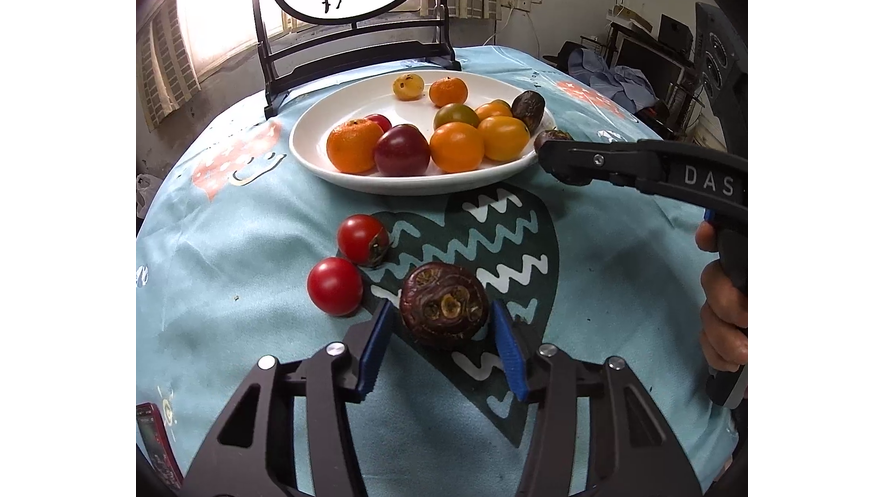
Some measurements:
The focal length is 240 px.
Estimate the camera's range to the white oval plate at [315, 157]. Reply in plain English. The camera is separated from the white oval plate at [315, 157] by 18.0 cm.
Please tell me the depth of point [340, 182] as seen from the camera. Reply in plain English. Seen from the camera, point [340, 182] lies at a depth of 13.9 cm.
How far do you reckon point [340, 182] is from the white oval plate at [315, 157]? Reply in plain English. The estimated distance from the white oval plate at [315, 157] to point [340, 182] is 7.3 cm.
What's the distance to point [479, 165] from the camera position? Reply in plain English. Point [479, 165] lies at roughly 17.9 cm from the camera.
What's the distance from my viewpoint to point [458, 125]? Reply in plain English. Seen from the camera, point [458, 125] lies at a depth of 15.3 cm.
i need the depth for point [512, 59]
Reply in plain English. Along the camera's viewing axis, point [512, 59] is 42.2 cm out.
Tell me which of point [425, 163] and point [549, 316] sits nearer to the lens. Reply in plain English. In the depth comparison of point [425, 163] and point [549, 316], the closer one is point [549, 316].
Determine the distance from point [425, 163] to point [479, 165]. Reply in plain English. In the real scene, point [425, 163] and point [479, 165] are separated by 4.8 cm, point to point.
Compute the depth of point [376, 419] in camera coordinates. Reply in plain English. The camera sees point [376, 419] at a depth of 9.2 cm.
